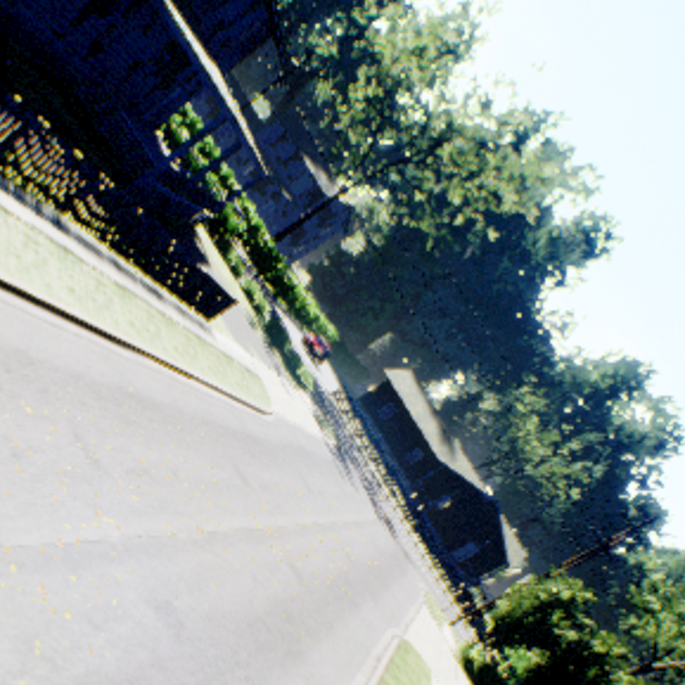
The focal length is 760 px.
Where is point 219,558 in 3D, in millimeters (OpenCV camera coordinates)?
(-2190, 3837, 12883)

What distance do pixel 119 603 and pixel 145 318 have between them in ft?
34.4

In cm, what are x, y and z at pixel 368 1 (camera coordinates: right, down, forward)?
(120, -2344, 6124)

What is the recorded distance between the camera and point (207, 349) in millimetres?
23071

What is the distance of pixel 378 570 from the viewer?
2936 centimetres

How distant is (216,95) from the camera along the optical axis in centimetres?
2552

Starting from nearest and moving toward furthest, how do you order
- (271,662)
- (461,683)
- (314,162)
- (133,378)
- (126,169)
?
(271,662)
(133,378)
(126,169)
(461,683)
(314,162)

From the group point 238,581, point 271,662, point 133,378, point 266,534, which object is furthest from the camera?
point 266,534

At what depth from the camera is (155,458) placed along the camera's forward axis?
13.0m

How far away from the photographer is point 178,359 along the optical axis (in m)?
18.8

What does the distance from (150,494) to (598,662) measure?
33039mm

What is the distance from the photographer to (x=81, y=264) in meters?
15.8

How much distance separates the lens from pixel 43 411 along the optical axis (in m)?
9.93

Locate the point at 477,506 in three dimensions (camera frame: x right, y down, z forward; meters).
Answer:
(11.35, 14.34, 65.82)

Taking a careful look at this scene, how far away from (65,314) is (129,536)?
481 centimetres

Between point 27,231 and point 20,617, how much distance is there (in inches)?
352

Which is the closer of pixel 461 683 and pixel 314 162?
pixel 461 683

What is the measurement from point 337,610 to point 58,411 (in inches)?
442

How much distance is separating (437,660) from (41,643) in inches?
1022

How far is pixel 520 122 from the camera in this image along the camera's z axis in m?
55.4

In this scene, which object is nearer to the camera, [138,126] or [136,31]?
[136,31]

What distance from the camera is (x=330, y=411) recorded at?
169ft

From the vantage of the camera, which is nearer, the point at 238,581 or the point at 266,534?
the point at 238,581
